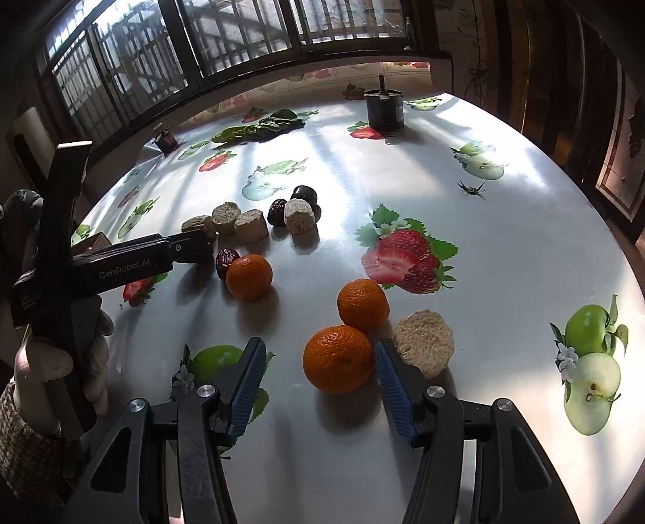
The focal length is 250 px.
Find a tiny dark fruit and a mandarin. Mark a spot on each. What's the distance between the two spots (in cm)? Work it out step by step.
Tiny dark fruit: at (225, 259), depth: about 18.4 cm
Mandarin: at (339, 355), depth: about 10.9 cm
Gap in the image plane: about 9.7 cm
Depth gap = 18.4 - 10.9 = 7.5 cm
Total distance = sqrt(gap in the image plane^2 + depth gap^2) = sqrt(9.7^2 + 7.5^2) = 12.3 cm
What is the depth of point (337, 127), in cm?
35.3
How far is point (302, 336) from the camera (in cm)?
15.2
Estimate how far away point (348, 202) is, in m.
0.22
